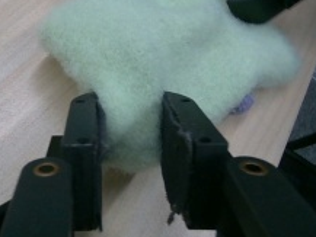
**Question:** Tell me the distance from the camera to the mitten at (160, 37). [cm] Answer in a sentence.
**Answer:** In this image, the depth of the mitten at (160, 37) is roughly 10.1 cm.

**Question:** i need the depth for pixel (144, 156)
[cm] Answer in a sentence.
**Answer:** Relative to the camera, pixel (144, 156) sits at a depth of 9.4 cm.

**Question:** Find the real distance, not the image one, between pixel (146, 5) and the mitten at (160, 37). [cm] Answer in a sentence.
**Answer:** The 3D distance between pixel (146, 5) and the mitten at (160, 37) comes to 1.5 cm.

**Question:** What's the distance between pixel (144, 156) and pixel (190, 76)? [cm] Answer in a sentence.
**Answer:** The segment joining pixel (144, 156) and pixel (190, 76) has a length of 3.2 cm.

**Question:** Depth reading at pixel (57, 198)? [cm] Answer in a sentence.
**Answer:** In this image, the depth of pixel (57, 198) is roughly 5.7 cm.

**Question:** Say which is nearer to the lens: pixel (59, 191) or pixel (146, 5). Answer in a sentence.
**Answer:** Of pixel (59, 191) and pixel (146, 5), the shallower in depth is pixel (59, 191).

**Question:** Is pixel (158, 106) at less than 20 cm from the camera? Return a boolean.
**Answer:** true

